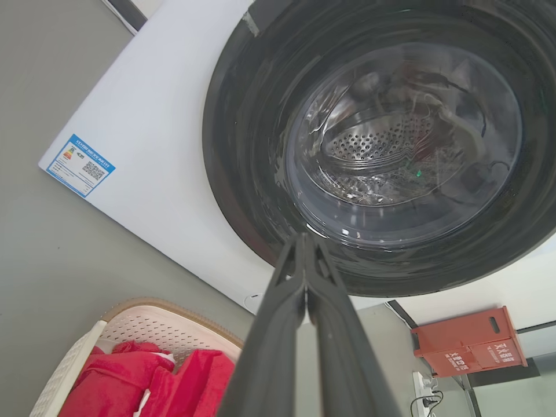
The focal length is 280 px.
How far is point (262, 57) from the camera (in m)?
0.264
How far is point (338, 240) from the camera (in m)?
0.452
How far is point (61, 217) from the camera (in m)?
0.431
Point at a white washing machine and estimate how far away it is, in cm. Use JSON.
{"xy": [416, 129], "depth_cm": 37.0}
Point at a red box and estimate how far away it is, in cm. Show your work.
Location: (468, 343)
Endpoints: (423, 357), (516, 335)
Apparent span = sqrt((516 - 423)^2 + (357 - 335)^2) = 96 px
Actual span: about 39.3 cm
Distance = focal length * actual span / apparent span = 280 * 39.3 / 96 = 114.6 cm
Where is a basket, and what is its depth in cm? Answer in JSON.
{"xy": [151, 320], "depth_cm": 37.3}
